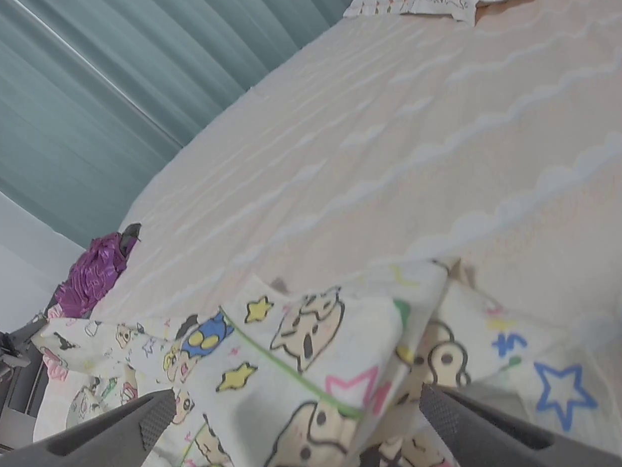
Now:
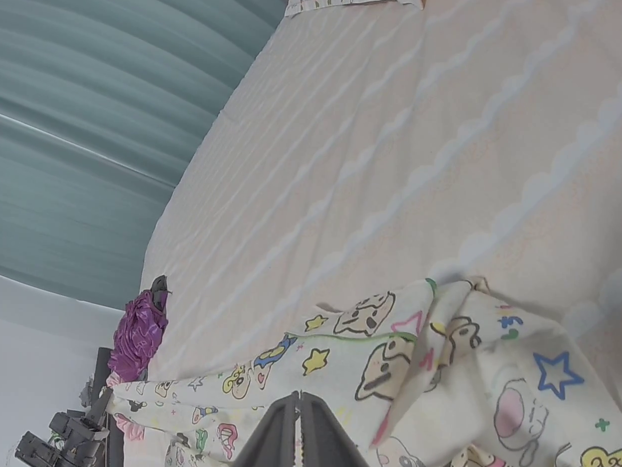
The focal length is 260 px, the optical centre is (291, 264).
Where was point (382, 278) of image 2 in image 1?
[353, 245]
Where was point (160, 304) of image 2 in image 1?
[126, 249]
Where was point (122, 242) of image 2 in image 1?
[114, 187]
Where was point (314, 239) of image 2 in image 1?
[294, 199]
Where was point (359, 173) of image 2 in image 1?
[362, 144]
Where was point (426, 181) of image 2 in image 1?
[431, 157]
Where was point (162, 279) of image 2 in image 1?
[136, 226]
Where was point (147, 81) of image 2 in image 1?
[192, 37]
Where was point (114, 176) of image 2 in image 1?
[129, 119]
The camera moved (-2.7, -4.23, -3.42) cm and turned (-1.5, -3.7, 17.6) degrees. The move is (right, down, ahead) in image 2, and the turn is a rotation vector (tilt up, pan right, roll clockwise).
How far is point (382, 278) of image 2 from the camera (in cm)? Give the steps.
Match in image 1: (353, 245)
Lens distortion: small
With the camera's turn undone = (353, 245) rotated by (1.5, 3.7, -17.6) degrees = (361, 217)
Disparity in y = 217 - 278 = -61 px
Pixels from centre = 217 - 264 = -47 px
Depth = (focal length * move down - pixels from centre * move ahead) / disparity = (260 * (-4.23) - (-47) * (-3.42)) / (-61) = (-1099.8 - 160.74) / (-61) = -1260.54 / (-61) = 20.7 cm
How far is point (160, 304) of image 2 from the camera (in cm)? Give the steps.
Match in image 1: (126, 249)
Lens distortion: too large to triangulate
Estimated depth ~ 73.7 cm
